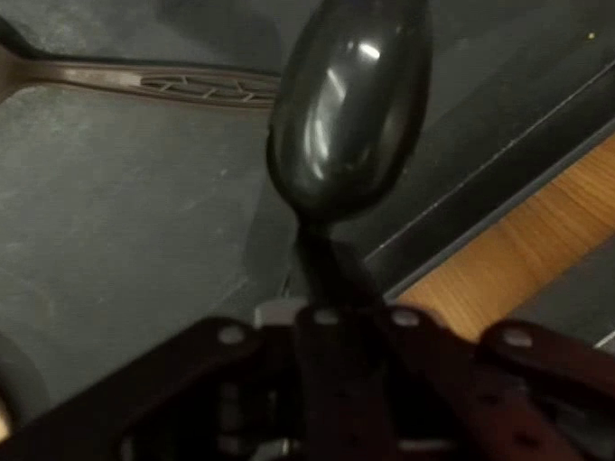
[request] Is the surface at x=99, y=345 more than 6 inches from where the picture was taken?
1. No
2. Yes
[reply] 2
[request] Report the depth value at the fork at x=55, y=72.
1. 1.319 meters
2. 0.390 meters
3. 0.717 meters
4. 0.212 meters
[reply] 4
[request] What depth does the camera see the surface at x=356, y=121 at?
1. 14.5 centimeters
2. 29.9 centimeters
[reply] 1
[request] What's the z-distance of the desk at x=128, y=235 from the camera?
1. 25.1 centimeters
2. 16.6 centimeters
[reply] 1
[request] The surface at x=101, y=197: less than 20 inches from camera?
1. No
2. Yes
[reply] 2
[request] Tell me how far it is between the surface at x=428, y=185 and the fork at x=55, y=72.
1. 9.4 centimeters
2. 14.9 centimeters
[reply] 2
